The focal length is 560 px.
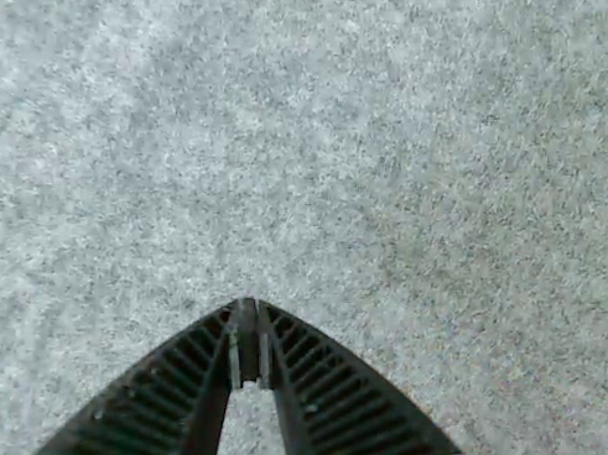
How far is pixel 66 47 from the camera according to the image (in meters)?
0.187

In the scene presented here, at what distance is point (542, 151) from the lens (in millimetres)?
211

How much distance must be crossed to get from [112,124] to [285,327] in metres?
0.109

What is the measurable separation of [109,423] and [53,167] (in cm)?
12.5

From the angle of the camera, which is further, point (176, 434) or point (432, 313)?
point (432, 313)

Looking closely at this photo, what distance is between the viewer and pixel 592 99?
21.1 centimetres

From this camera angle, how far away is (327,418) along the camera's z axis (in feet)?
0.297

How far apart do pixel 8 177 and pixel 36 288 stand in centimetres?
3.9

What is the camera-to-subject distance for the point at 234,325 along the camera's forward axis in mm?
120

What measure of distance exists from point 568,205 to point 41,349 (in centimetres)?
19.5

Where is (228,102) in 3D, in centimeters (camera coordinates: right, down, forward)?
(-2.6, -4.4, 19.5)

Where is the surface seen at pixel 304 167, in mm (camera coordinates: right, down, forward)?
(0, -22, 202)

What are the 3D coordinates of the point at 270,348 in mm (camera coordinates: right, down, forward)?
(-7, 25, 115)

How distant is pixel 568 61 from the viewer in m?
0.210

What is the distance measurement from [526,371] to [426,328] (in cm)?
4.0

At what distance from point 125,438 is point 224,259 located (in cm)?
11.6

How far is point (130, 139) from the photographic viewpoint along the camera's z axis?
19.1 centimetres

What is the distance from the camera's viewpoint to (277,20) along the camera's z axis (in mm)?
196

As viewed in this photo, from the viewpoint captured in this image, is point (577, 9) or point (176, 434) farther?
point (577, 9)

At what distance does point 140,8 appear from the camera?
19.0 centimetres
